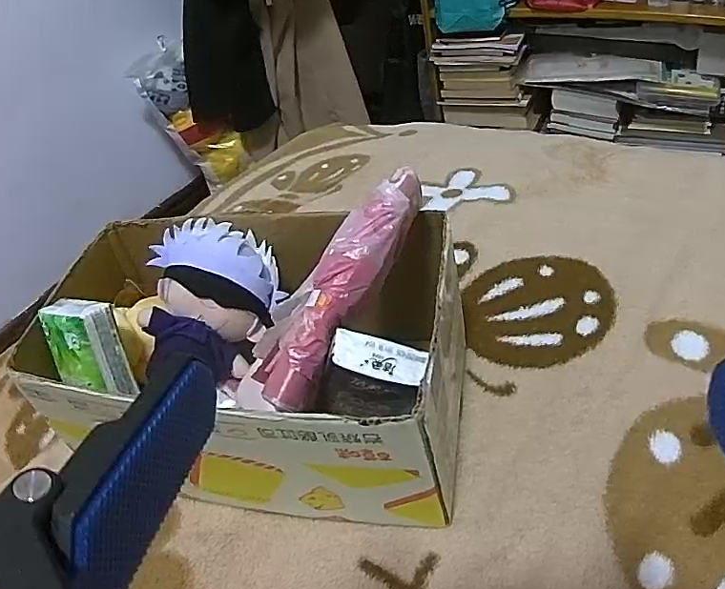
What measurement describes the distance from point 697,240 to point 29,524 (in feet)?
1.594

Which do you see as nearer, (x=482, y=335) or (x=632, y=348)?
(x=632, y=348)

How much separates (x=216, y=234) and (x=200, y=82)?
96.4 centimetres

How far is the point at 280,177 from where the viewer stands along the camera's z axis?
680mm

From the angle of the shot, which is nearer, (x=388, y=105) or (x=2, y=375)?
(x=2, y=375)

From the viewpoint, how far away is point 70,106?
1157 mm

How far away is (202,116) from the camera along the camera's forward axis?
1236mm

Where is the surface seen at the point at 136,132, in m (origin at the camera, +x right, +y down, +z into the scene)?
(-0.558, -0.364, 1.317)

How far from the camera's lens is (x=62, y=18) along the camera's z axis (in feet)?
3.489

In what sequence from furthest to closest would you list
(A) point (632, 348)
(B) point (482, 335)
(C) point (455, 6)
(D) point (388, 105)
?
1. (D) point (388, 105)
2. (C) point (455, 6)
3. (B) point (482, 335)
4. (A) point (632, 348)

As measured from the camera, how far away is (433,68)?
4.052 feet

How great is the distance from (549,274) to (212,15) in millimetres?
973

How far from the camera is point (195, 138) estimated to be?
128.1 cm

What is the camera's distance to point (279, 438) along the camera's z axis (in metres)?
0.256

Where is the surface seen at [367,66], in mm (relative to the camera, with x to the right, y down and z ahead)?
(3, -517, 1273)

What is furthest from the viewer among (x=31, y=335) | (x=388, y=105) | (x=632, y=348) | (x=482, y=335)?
(x=388, y=105)

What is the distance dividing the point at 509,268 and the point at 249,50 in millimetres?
937

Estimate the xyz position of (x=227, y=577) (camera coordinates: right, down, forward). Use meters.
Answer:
(-0.081, 0.163, 0.304)

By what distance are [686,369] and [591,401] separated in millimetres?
68

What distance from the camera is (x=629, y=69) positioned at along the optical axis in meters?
1.066

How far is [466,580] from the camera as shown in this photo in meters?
0.279

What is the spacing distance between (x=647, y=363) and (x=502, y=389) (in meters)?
0.096

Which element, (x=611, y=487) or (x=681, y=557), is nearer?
(x=681, y=557)
